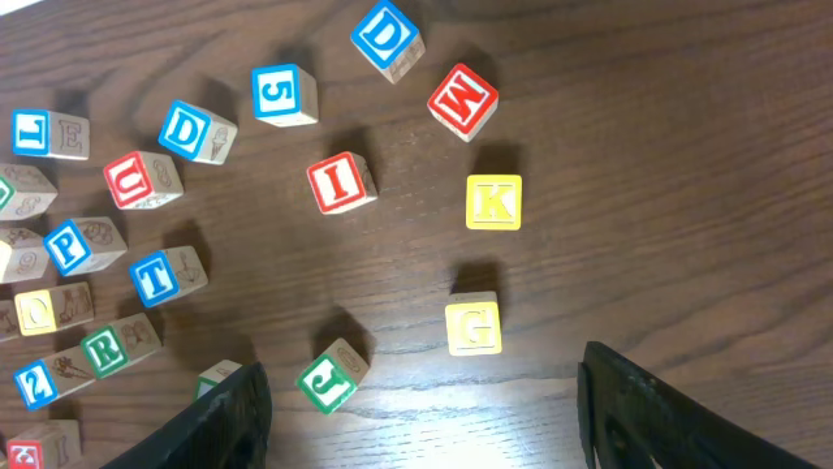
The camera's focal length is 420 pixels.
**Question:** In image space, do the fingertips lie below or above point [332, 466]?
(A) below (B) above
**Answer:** B

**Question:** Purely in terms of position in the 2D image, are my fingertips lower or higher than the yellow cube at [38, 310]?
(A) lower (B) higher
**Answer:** A

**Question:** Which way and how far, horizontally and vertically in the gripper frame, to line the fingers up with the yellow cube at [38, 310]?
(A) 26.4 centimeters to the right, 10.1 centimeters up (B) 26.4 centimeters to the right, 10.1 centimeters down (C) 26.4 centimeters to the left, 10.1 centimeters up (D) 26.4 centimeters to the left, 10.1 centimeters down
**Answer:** D

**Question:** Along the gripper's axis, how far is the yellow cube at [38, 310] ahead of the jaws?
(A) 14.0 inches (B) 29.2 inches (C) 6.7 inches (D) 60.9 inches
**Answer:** C

